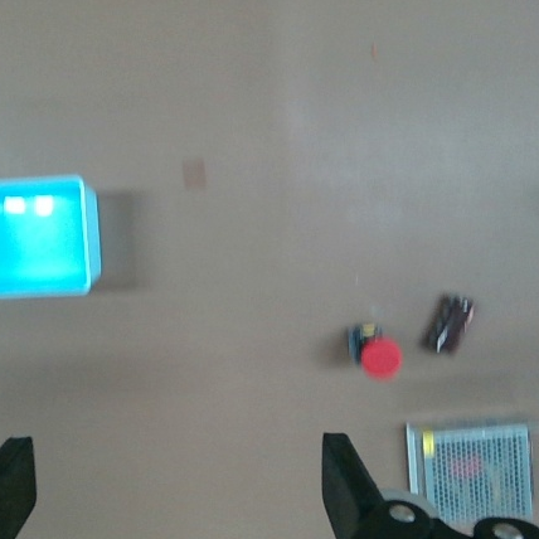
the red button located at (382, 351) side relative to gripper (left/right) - right
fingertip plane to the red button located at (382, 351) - 29.9 centimeters
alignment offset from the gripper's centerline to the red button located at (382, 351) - right: 17.3 centimeters, then down: 5.0 centimeters
